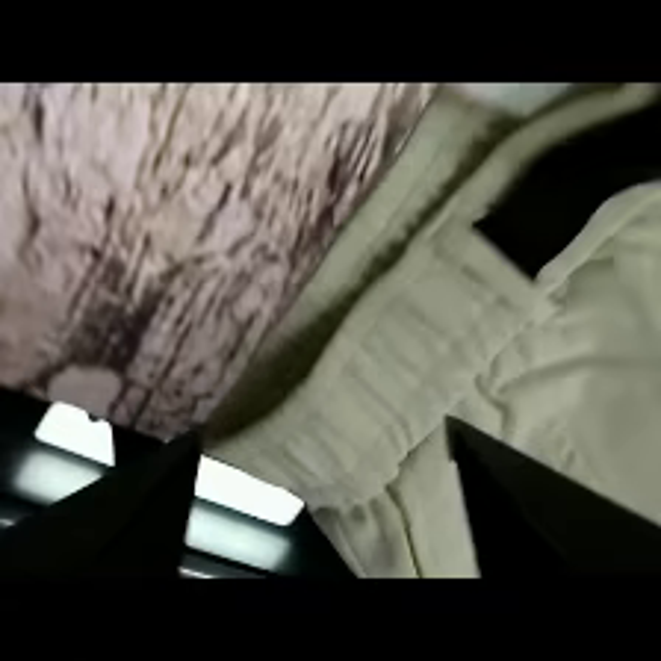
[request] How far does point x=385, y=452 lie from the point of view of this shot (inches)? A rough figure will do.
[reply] 10 inches, roughly.
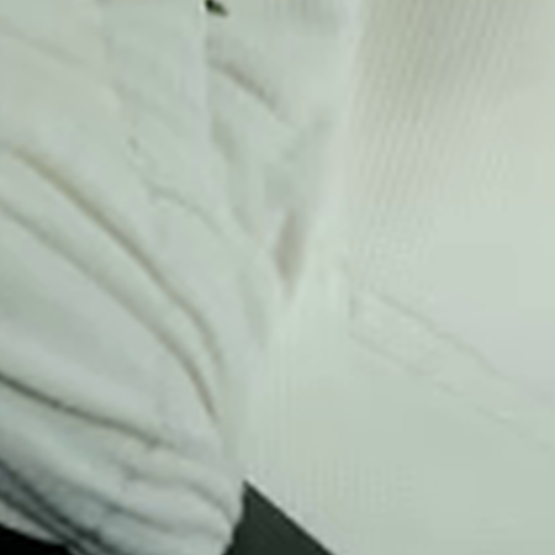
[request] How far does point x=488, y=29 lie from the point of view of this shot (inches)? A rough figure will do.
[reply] 8 inches, roughly.
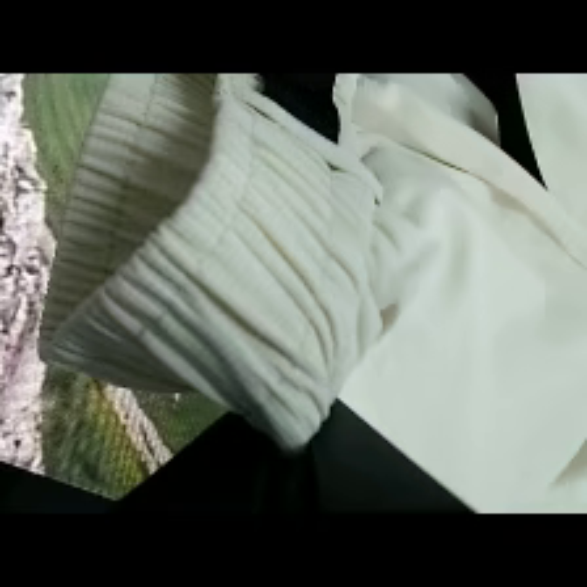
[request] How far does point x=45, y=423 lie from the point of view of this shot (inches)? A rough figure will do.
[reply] 10 inches, roughly.
